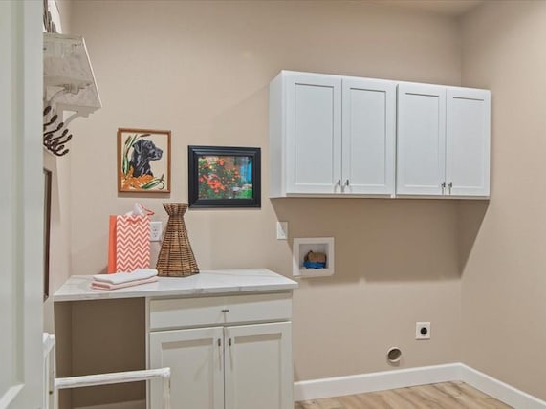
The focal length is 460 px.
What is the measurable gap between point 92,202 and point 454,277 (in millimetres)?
2551

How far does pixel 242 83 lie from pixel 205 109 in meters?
0.30

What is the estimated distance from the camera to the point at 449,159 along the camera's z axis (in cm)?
302

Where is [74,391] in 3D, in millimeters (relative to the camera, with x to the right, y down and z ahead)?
(-1131, 1064, 2655)

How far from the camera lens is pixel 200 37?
2.88 meters

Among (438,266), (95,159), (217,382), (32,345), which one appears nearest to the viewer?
(32,345)

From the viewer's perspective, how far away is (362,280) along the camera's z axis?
319 cm

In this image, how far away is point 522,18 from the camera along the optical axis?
2.85m

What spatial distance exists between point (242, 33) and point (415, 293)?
2.15 m

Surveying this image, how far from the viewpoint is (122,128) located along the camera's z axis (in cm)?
275

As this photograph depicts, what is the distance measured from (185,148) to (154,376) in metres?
1.41

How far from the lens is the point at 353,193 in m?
2.84

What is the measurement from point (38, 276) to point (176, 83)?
6.81 feet

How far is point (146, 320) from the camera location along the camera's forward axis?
7.25ft

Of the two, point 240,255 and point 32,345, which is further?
point 240,255

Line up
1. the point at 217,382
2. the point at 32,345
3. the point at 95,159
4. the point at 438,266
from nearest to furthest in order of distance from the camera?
the point at 32,345, the point at 217,382, the point at 95,159, the point at 438,266

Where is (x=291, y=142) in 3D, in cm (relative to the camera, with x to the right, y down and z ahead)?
(11, -37, 273)

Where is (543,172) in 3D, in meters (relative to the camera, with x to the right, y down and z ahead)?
(1.61, -0.19, 2.71)

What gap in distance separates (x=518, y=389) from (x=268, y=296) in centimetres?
178

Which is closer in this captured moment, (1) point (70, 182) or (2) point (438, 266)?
(1) point (70, 182)

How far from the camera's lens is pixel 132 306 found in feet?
9.07

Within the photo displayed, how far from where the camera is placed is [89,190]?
2699 mm

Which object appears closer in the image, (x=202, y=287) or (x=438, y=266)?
(x=202, y=287)
